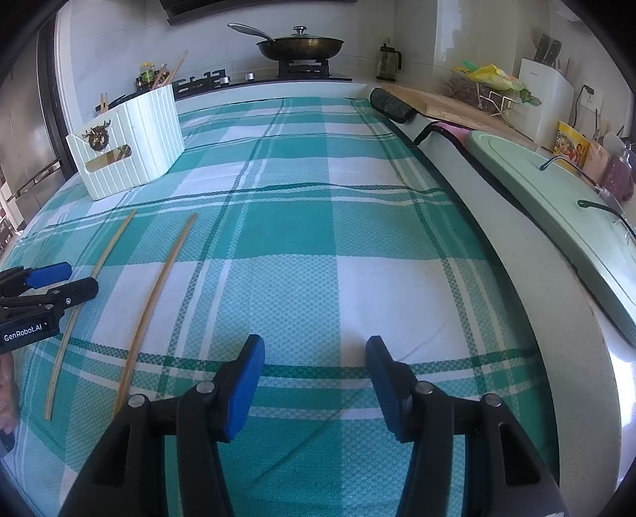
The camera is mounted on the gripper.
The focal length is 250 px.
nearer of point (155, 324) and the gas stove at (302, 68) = Point (155, 324).
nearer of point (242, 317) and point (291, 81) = Point (242, 317).
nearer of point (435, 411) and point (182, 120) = Point (435, 411).
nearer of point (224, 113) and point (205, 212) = Point (205, 212).
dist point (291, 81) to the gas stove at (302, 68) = 8 inches.
